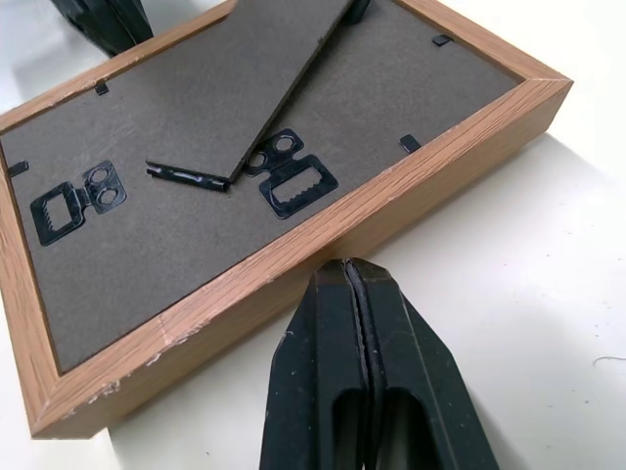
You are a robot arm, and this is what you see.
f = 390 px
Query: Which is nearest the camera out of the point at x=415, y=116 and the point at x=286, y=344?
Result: point at x=286, y=344
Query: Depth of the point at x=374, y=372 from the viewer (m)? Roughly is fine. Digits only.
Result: 0.06
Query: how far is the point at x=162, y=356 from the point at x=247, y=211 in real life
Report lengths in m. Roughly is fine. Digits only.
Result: 0.04
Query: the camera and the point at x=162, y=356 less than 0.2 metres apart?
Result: yes
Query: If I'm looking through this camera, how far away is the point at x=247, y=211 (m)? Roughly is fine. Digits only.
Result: 0.11
